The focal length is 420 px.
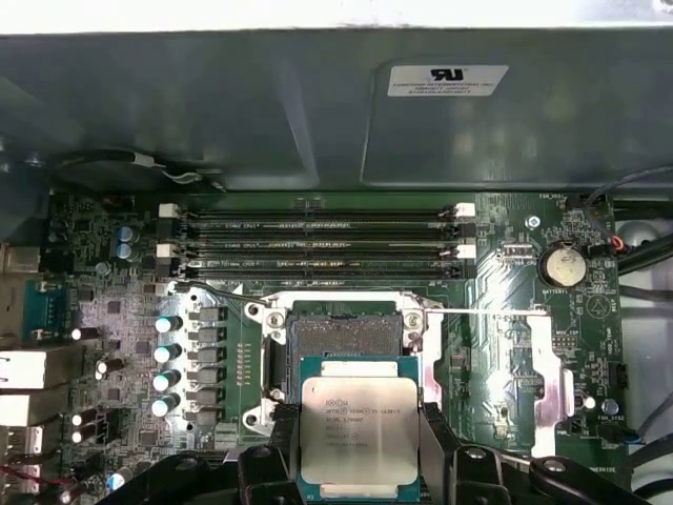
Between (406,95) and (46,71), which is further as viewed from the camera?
(406,95)

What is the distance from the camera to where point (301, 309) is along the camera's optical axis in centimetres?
21.6

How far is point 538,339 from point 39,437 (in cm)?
23.4

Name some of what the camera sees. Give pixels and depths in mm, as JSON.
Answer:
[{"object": "coin battery", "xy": [559, 266], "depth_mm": 211}, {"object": "cpu", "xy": [358, 429], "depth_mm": 151}]

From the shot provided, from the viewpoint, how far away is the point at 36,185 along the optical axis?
0.180m

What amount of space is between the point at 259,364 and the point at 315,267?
0.189 feet

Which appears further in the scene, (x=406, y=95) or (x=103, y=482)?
(x=103, y=482)

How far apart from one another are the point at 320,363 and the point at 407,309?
6.6 centimetres

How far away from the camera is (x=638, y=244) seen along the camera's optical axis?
23.1cm

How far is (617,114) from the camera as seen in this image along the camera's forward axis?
0.132 meters

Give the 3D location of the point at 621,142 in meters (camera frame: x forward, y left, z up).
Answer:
(0.156, -0.109, 0.043)

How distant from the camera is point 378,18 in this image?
7.3 cm

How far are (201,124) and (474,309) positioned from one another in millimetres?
156

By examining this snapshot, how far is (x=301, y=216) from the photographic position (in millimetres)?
221

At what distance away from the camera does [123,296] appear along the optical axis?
0.220m

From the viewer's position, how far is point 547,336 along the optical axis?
165mm

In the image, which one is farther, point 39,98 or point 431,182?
point 431,182

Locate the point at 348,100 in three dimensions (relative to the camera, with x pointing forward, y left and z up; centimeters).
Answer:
(12.4, -0.4, 4.7)
